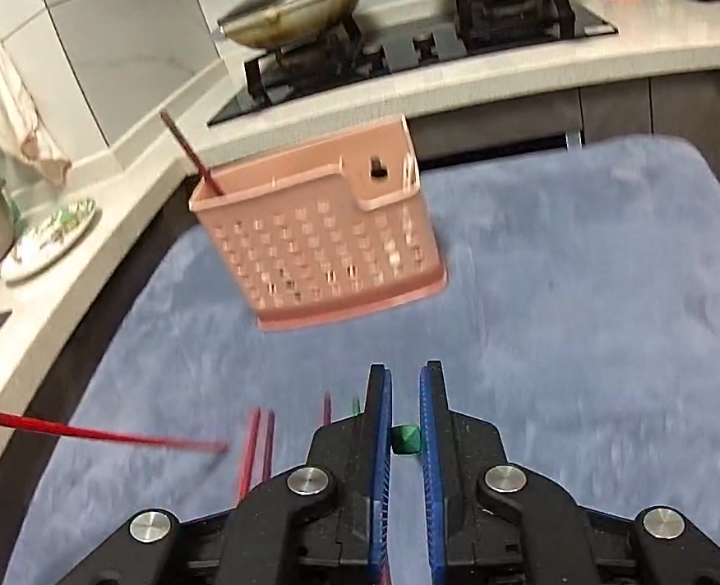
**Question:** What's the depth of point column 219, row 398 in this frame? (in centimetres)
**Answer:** 43.7 centimetres

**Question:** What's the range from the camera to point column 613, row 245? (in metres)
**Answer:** 0.414 metres

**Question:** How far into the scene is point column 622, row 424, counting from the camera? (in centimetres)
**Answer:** 29.3 centimetres

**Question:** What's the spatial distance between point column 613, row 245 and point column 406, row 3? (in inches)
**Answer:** 38.5 inches

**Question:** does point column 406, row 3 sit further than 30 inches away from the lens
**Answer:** yes

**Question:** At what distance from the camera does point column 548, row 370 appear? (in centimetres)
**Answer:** 34.7 centimetres

